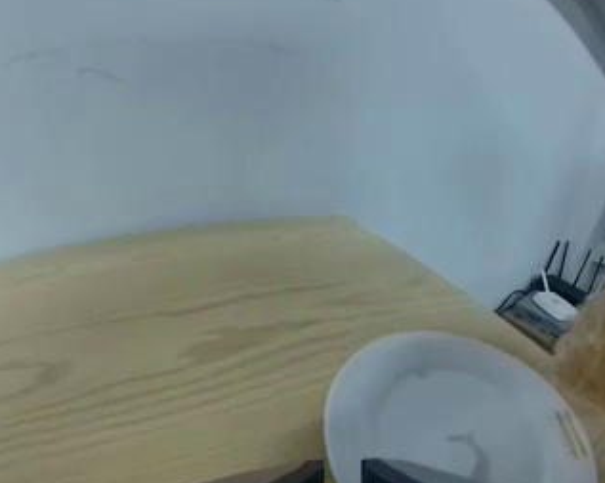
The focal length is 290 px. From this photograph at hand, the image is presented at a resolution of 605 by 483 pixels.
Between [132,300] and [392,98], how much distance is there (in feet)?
1.554

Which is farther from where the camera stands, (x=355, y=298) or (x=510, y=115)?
(x=510, y=115)

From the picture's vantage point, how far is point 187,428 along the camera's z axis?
12.8 centimetres

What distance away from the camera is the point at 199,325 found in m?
0.205

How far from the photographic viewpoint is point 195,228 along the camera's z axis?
386mm

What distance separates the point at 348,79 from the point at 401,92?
0.346ft

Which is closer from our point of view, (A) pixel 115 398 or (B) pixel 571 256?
(A) pixel 115 398

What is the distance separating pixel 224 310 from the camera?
0.735 ft

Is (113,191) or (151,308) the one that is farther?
(113,191)

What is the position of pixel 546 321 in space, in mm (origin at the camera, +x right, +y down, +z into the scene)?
(951, 267, 865)

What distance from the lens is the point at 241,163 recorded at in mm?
412

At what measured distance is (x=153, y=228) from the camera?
386mm

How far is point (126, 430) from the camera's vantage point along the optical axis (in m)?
0.122

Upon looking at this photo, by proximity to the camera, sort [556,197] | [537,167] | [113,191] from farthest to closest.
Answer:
[556,197]
[537,167]
[113,191]

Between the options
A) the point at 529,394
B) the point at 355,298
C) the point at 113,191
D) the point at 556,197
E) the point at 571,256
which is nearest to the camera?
the point at 529,394

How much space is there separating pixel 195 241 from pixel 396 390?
286mm

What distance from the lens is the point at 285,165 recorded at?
43.8 cm

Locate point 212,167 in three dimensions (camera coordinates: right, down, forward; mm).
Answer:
(-121, -103, 397)

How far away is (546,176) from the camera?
0.760 m

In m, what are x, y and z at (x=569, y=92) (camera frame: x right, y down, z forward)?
(0.788, -0.517, 0.666)

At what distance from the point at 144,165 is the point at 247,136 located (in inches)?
5.46

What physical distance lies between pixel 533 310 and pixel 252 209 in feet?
3.731

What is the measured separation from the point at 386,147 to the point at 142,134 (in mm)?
375
